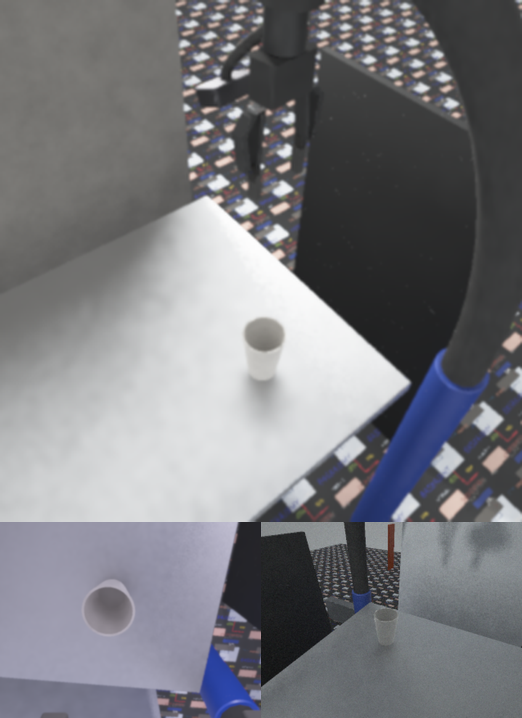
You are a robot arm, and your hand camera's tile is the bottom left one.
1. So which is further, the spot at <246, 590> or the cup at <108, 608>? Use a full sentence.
Between the spot at <246, 590> and the cup at <108, 608>, the object deeper in the scene is the spot at <246, 590>.
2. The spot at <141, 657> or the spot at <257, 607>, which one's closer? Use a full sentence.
Of the spot at <257, 607> and the spot at <141, 657>, the one in front from the camera's view is the spot at <141, 657>.
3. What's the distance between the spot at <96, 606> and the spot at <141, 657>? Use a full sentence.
The spot at <141, 657> lies at a distance from the spot at <96, 606> of about 13.2 cm.
